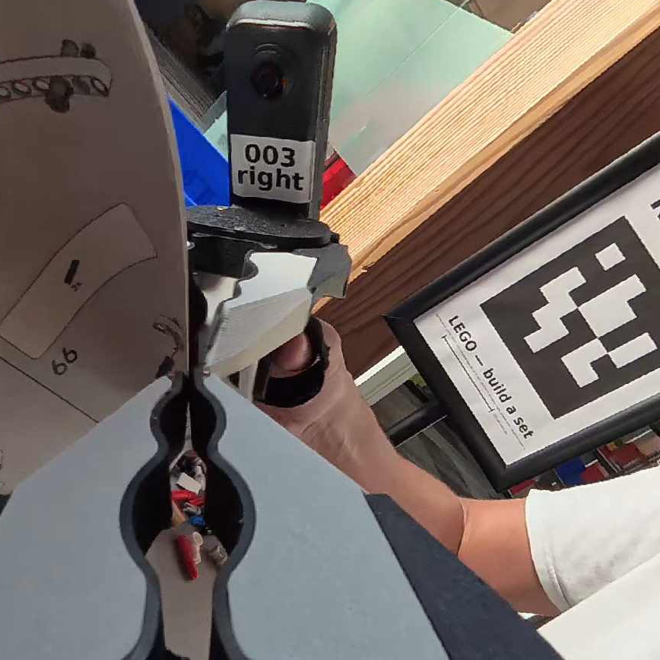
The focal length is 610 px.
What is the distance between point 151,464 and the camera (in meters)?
0.096

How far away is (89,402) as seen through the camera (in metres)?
0.154

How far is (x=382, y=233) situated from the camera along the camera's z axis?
2.830ft

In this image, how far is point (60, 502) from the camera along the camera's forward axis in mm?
84

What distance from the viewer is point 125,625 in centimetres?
6.6

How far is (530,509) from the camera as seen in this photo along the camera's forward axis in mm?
514
